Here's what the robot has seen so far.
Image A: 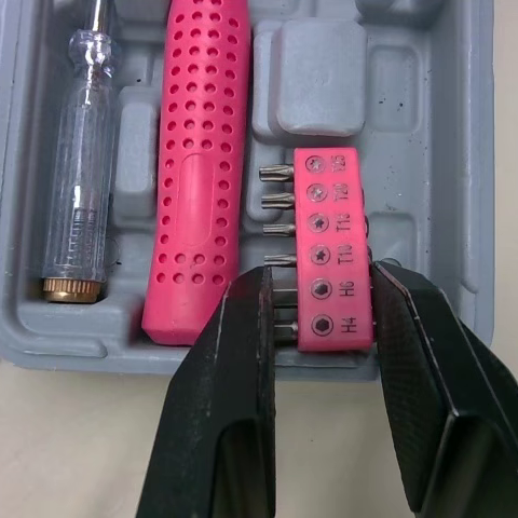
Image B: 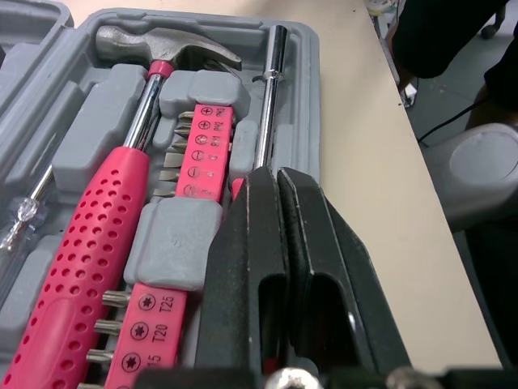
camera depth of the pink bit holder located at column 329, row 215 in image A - 0.10 meters.
